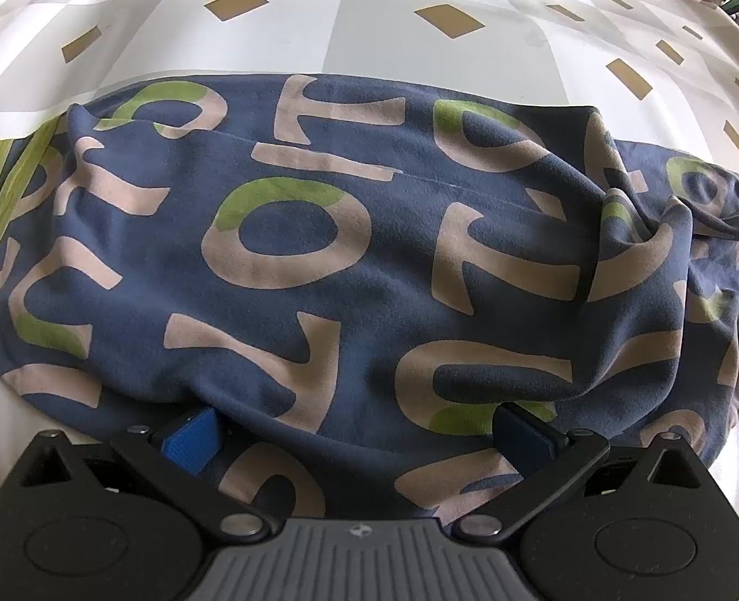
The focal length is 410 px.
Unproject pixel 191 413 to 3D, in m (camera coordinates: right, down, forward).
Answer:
(-0.056, 0.036, 0.117)

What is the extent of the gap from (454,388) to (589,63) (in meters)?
0.307

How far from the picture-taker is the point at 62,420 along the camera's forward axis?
0.133m

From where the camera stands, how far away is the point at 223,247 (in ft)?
0.557

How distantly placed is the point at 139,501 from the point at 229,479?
83 mm

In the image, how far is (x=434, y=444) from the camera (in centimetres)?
14.8

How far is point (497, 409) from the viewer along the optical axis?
0.139 metres

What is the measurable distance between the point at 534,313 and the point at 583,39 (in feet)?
1.020

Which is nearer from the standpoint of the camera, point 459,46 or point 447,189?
point 447,189

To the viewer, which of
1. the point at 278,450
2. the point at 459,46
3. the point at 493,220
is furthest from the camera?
the point at 459,46

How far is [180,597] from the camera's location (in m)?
0.040

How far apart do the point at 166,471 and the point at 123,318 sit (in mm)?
94

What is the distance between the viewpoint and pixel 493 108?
0.227m

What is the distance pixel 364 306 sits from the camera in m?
0.166

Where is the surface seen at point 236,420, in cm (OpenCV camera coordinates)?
(-4.7, 4.3, 13.6)

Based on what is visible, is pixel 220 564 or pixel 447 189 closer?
pixel 220 564

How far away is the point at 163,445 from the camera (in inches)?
3.58
